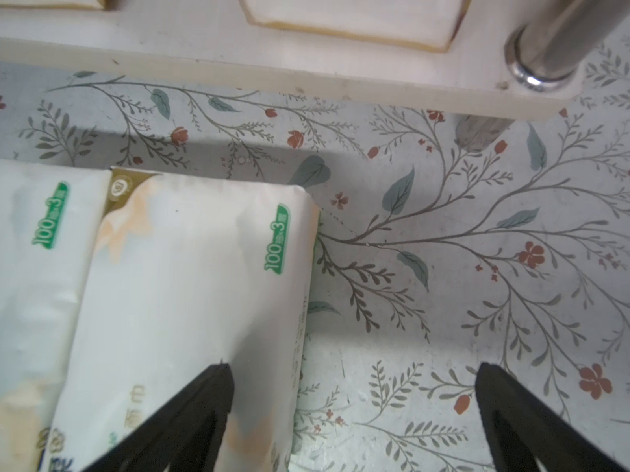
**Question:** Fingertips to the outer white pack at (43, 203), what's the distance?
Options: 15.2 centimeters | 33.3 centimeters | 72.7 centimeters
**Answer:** 15.2 centimeters

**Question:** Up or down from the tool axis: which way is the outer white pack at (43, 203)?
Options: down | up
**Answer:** up

